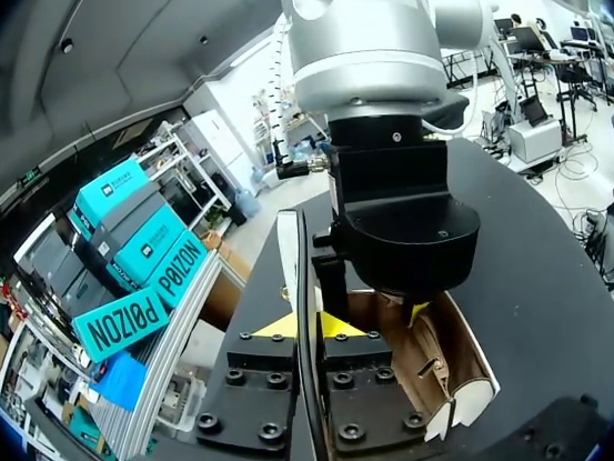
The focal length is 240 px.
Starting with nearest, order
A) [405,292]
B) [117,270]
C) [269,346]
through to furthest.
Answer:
1. [269,346]
2. [405,292]
3. [117,270]

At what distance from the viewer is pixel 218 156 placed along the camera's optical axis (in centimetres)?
384.8

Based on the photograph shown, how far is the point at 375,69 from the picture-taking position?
94 millimetres

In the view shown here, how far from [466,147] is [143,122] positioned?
5225 millimetres

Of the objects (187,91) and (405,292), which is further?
(187,91)

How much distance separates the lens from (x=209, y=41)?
10.854ft

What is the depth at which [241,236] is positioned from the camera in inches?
137.36

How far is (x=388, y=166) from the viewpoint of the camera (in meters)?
0.121

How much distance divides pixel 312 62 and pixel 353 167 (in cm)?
6.5

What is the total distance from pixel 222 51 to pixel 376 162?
5.363 meters

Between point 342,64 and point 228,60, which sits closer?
point 342,64

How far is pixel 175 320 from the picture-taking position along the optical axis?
2.353 ft

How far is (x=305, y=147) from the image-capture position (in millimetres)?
4106

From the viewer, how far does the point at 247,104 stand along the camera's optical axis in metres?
4.613

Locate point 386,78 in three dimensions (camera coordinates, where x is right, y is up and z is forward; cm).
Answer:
(4.0, 7.6, 9.5)

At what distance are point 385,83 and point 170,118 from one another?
17.796 feet

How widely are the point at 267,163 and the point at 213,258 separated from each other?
411.0cm

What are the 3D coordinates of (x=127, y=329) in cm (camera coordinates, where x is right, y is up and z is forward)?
(-57.1, -31.4, 53.3)

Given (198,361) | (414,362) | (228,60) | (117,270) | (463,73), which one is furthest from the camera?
(228,60)

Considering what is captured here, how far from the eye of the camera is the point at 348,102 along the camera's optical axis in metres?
0.112

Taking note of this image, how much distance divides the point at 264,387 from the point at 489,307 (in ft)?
0.983

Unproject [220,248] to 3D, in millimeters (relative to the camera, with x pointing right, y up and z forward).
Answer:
(-440, -90, 1139)

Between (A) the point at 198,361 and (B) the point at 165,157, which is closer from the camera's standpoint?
(A) the point at 198,361
